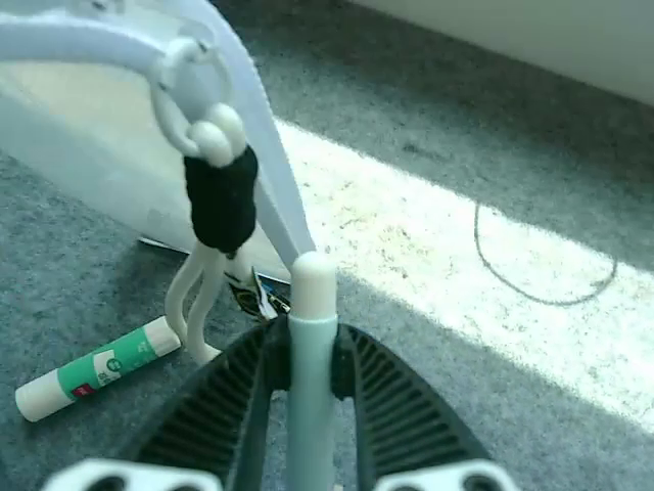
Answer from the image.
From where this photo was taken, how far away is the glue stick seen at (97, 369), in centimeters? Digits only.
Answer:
24
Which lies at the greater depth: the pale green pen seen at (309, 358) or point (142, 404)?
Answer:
point (142, 404)
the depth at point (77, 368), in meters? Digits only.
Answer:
0.24
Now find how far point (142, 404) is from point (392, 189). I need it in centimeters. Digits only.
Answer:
20
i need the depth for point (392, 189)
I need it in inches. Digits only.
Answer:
13
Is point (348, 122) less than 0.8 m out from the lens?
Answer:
Yes.
